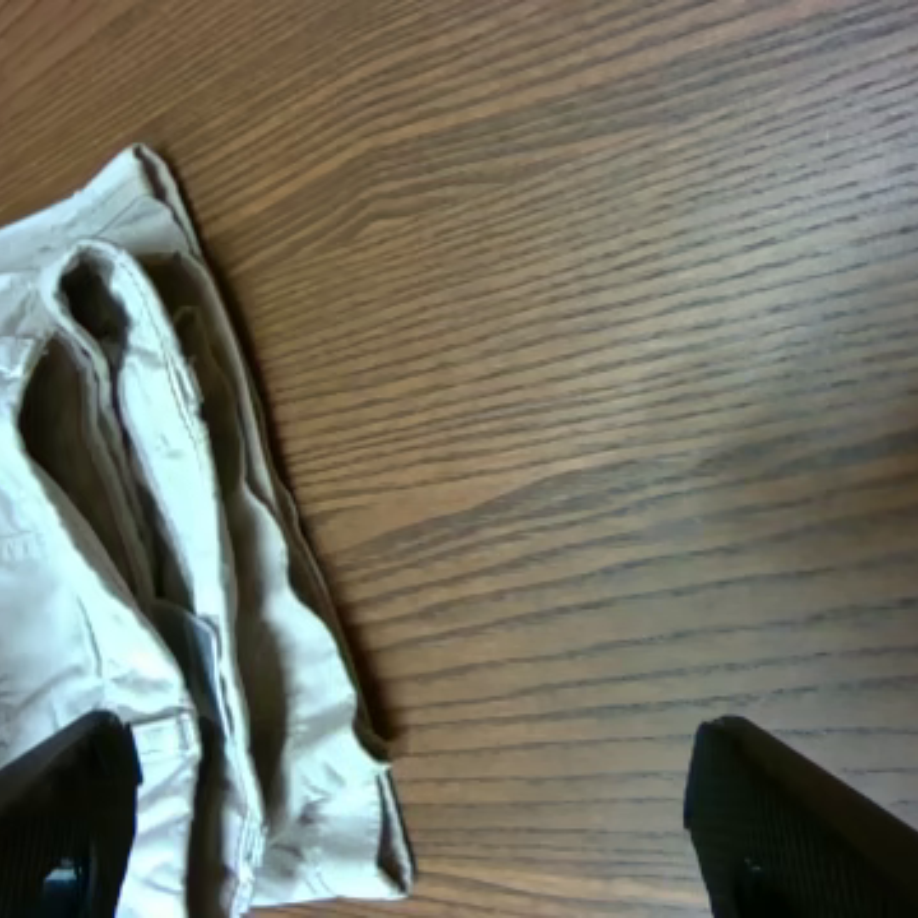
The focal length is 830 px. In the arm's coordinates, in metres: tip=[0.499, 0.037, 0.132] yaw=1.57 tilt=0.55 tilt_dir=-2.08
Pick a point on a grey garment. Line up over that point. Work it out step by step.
Grey garment: pixel (98, 444)
Where the gripper would land: (661, 512)
Error right in the picture ≈ -0.179 m
Error up in the picture ≈ 0.007 m
Picture right, in the arm's axes = (cos(yaw), sin(yaw)) = (cos(1.57), sin(1.57)) = (0.001, 1.000)
Picture up, in the arm's axes = (-sin(yaw), cos(yaw)) = (-1.000, 0.001)
Move = error right * picture right + error up * picture up = -0.179 * (0.001, 1.000) + 0.007 * (-1.000, 0.001) = (-0.007, -0.179) m
New position = tip + move = (0.499, 0.037) + (-0.007, -0.179) = (0.492, -0.142) m
Distance to move = sqrt((-0.007)^2 + (-0.179)^2) = 0.179 m
Lined up before moving (within 0.02 m)? 0.179 >= 0.02, so no
